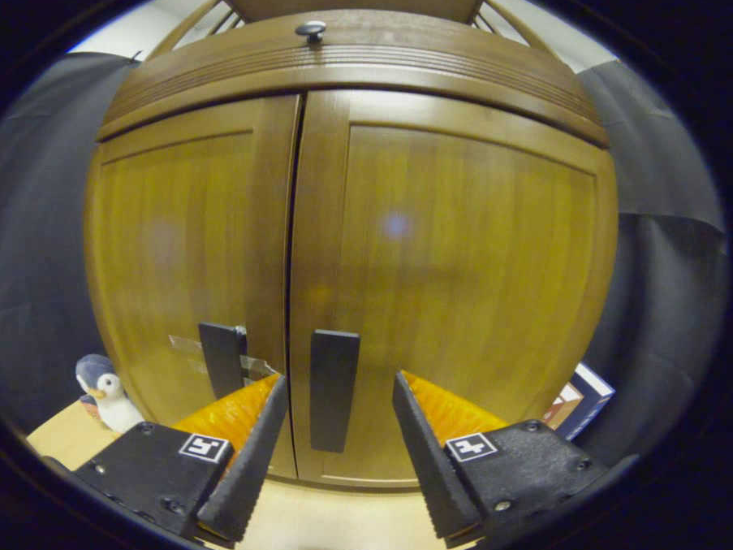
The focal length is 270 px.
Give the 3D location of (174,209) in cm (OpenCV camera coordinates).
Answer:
(-15.2, -6.1, 16.1)

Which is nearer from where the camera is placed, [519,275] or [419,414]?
[419,414]

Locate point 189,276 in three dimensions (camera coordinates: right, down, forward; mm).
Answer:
(-143, 1, 176)

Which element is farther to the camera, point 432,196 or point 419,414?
point 432,196

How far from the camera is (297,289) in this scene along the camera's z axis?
0.174 meters

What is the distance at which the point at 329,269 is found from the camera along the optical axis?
17.0 centimetres

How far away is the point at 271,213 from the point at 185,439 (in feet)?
0.516

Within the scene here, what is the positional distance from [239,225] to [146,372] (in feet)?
0.828

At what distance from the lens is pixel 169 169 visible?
152 mm

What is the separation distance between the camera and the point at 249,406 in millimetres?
105

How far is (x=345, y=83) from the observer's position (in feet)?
0.450

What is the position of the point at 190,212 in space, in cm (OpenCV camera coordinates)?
(-13.5, -5.6, 16.2)

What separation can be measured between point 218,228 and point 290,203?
0.060 m

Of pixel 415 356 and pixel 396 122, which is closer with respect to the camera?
pixel 396 122

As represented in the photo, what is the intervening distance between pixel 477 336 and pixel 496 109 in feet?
0.647

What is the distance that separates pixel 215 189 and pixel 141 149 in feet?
0.381

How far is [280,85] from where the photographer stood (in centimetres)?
13.7

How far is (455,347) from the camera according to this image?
183mm

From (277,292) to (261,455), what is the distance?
126 millimetres

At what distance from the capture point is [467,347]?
0.183 meters

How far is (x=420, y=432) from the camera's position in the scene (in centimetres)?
8.9
